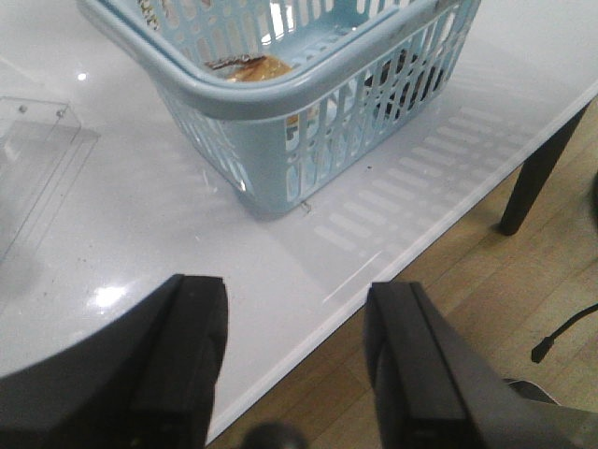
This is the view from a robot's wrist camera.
The point at (398, 397) lies at roughly 80 mm from the camera.
Measured from the camera, the point at (143, 237) is 412 mm away.
The segment joining the point at (76, 26) and the point at (546, 40) has a length of 559 mm.
